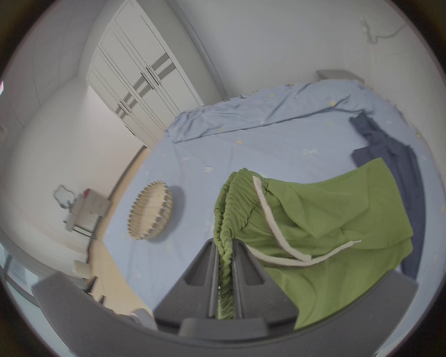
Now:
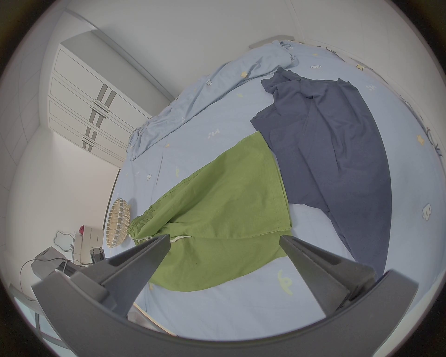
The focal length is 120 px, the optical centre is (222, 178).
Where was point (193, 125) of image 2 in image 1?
[277, 133]
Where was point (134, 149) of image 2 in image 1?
[181, 131]
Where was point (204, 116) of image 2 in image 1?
[290, 127]
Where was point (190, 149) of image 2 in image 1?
[278, 158]
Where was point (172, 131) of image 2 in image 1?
[242, 129]
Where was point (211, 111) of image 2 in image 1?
[299, 125]
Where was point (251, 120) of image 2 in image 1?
[350, 156]
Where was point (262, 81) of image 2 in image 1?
[350, 118]
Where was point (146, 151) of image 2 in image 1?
[200, 139]
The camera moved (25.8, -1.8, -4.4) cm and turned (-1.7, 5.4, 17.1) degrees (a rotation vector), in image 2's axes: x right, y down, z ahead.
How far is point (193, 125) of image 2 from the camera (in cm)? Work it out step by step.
Match in image 1: (277, 133)
Lens distortion: too large to triangulate
Depth ≈ 53.2 cm
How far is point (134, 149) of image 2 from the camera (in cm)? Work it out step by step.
Match in image 1: (181, 131)
Lens distortion: too large to triangulate
Depth ≈ 86.5 cm
